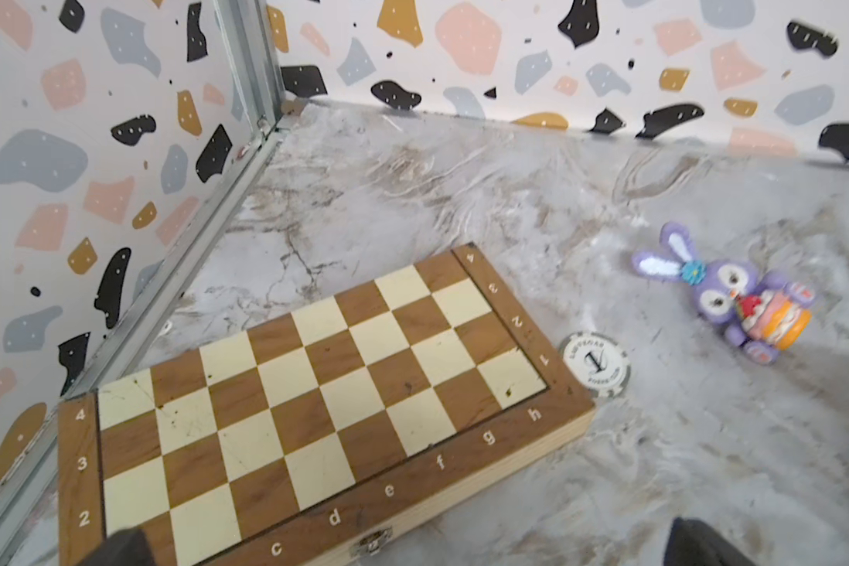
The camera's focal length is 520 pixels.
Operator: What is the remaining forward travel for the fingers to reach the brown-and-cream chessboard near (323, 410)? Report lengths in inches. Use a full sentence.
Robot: For the fingertips to be even with the brown-and-cream chessboard near (323, 410), the arm must advance 5.3 inches.
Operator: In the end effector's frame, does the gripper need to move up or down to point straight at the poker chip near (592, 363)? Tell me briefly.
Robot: Shift down.
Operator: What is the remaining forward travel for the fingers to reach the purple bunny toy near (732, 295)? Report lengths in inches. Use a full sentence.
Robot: For the fingertips to be even with the purple bunny toy near (732, 295), the arm must advance 7.9 inches.
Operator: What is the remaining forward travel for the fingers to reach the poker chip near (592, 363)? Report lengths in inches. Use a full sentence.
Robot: For the fingertips to be even with the poker chip near (592, 363), the arm must advance 7.2 inches.
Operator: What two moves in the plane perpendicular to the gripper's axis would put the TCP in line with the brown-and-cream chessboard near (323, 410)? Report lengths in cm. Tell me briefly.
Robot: Shift 4.5 centimeters to the left and 9.1 centimeters down.
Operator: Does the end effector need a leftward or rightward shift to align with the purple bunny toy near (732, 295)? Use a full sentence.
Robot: In the photo, the purple bunny toy near (732, 295) is found to the right of the gripper.
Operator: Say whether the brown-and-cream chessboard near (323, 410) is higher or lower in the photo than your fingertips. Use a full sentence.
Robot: The brown-and-cream chessboard near (323, 410) is higher in the photo.
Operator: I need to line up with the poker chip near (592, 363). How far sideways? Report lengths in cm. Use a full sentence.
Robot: To be in line with the poker chip near (592, 363), the fingertips should slide 10.4 centimeters to the right.
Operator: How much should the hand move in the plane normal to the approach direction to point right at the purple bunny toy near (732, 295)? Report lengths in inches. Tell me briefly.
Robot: Move 7.4 inches to the right and 2.7 inches down.
